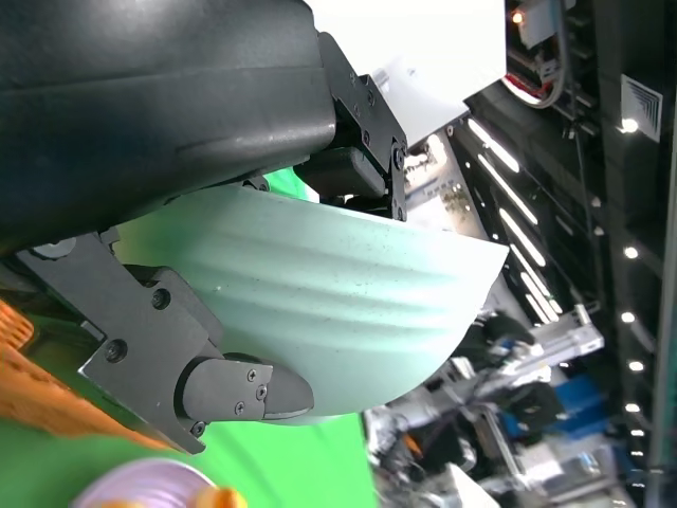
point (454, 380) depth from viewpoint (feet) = 8.6
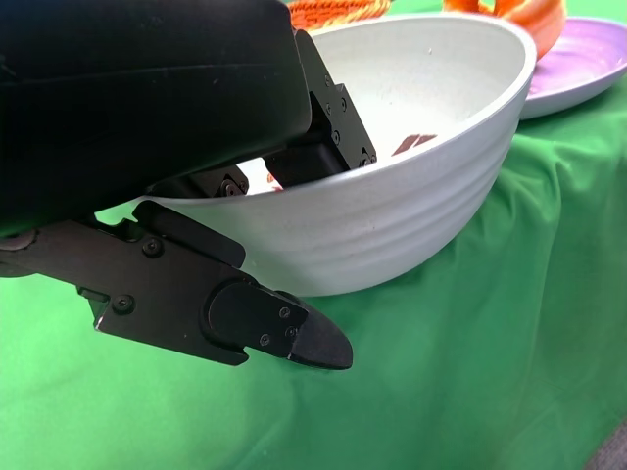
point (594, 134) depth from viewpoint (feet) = 0.8
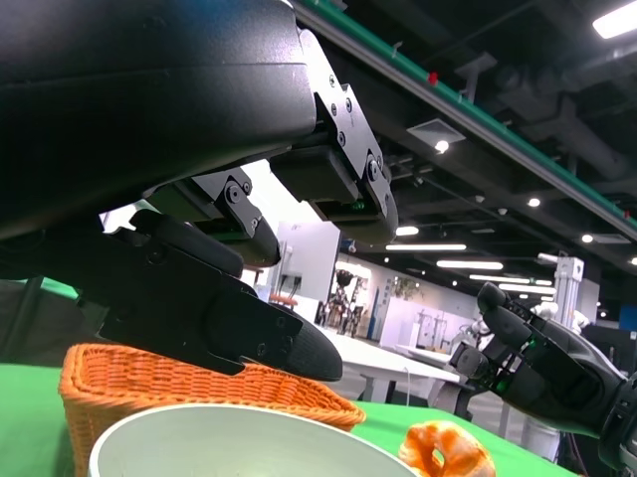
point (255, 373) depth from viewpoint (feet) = 1.7
